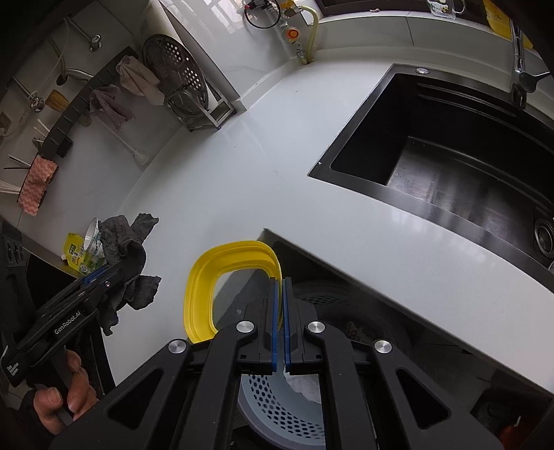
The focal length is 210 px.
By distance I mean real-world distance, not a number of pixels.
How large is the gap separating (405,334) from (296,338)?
0.205 meters

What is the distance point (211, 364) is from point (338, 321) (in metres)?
0.416

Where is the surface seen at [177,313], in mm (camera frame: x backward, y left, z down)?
(-283, 154, 119)

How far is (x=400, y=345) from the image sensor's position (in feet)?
0.640

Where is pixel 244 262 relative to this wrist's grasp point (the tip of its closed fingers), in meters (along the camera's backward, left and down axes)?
(-0.013, 0.024, -0.019)

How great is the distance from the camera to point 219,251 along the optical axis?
0.142 metres

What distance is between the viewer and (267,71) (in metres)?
0.498

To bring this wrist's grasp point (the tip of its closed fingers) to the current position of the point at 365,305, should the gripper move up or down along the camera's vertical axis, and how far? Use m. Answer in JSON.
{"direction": "down", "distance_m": 0.051}

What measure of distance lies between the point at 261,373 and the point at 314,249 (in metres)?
0.176

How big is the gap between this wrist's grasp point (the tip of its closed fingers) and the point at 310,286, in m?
0.167

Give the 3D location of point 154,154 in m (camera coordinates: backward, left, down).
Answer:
(-0.608, 0.428, -0.282)

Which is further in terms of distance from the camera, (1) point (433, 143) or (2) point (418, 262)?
(1) point (433, 143)

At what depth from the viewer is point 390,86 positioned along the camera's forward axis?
322 millimetres

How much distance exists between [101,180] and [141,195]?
165 mm

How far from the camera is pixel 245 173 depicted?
36.0 cm

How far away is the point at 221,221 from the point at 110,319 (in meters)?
0.229

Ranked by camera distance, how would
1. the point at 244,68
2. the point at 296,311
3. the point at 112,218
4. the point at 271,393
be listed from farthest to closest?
the point at 244,68 > the point at 271,393 > the point at 112,218 > the point at 296,311

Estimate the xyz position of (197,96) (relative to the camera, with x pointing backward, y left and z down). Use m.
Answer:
(-0.443, 0.212, -0.368)

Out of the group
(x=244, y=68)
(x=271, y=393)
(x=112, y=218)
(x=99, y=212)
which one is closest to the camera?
(x=112, y=218)

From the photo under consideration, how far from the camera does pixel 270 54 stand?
475 mm

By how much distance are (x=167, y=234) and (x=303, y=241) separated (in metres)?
0.295

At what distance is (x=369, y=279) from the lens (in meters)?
0.190

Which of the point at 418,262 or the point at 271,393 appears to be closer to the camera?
the point at 418,262

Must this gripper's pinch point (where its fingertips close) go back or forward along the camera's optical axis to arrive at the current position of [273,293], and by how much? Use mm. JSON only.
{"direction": "back", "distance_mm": 24}

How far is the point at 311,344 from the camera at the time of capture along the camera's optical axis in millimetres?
74

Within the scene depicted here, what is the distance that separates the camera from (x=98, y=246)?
1.564ft

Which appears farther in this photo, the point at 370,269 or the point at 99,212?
the point at 99,212
